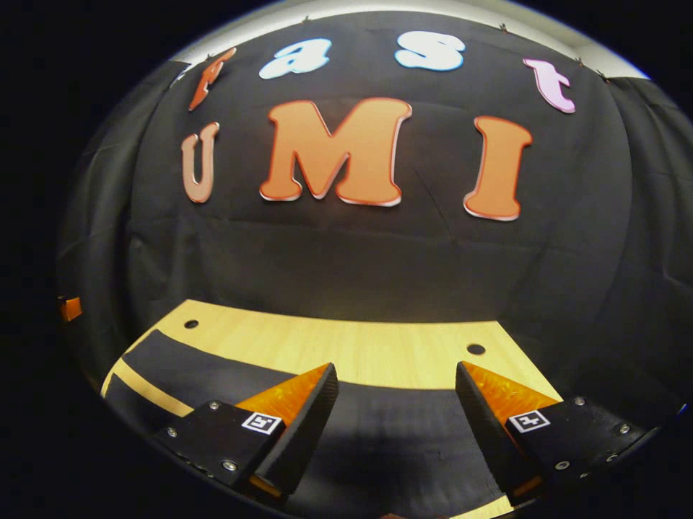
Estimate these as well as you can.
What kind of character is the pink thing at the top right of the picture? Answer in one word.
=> Letter
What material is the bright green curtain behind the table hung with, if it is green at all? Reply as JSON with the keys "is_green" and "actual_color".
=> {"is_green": false, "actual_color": "black"}
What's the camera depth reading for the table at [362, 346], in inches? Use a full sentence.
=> Looking through the camera, the table at [362, 346] is about 22.4 inches away.
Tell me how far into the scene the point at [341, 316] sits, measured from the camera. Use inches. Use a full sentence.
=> The point at [341, 316] is at a depth of 27.5 inches.
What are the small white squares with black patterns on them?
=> They are printed square markers, one on each gripper finger.
